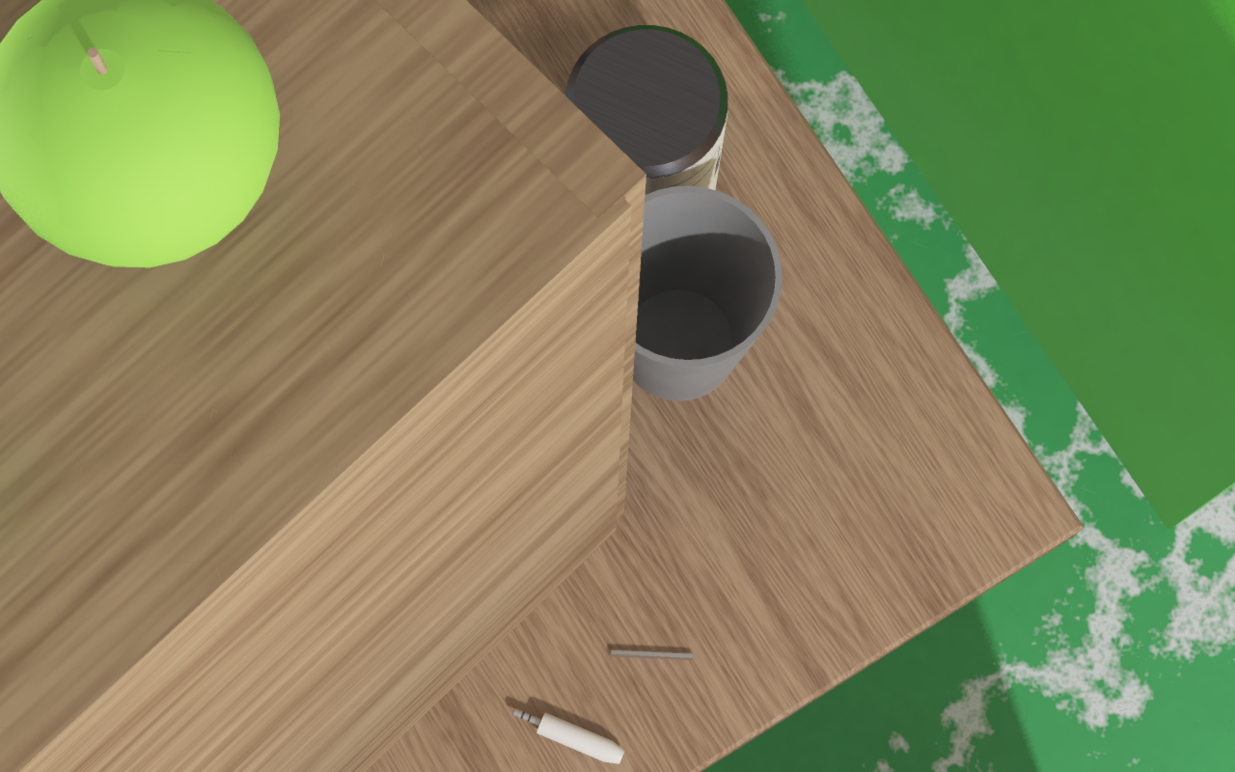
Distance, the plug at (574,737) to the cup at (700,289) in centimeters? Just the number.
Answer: 22.5
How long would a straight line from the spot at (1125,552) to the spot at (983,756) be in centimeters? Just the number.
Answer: 20.2
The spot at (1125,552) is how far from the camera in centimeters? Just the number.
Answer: 174.5
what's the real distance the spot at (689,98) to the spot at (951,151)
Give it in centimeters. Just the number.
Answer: 78.8
